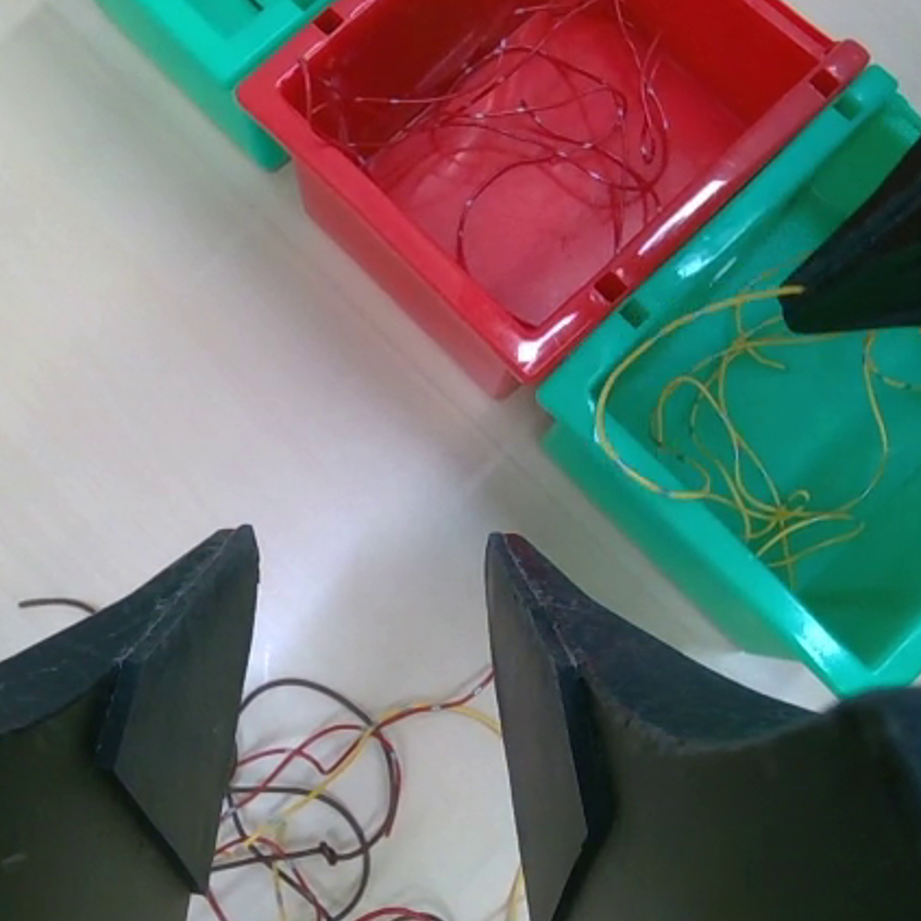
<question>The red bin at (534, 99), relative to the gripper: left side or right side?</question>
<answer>right</answer>
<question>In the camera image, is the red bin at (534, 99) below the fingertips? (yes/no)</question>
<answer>No</answer>
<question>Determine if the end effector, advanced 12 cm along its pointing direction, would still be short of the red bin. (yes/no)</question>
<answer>Yes</answer>
